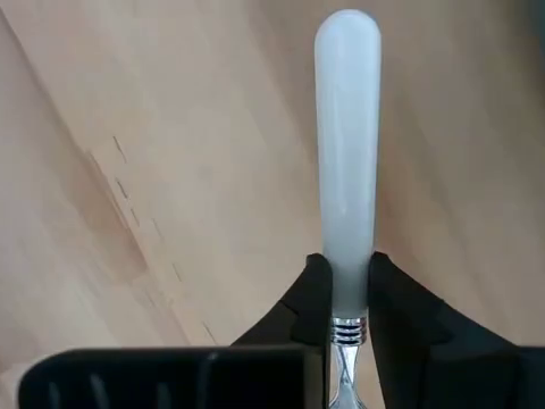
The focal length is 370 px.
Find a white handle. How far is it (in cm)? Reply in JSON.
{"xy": [348, 50], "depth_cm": 8.2}
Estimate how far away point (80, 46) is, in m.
0.186
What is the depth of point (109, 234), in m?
0.205
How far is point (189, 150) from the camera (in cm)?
18.9
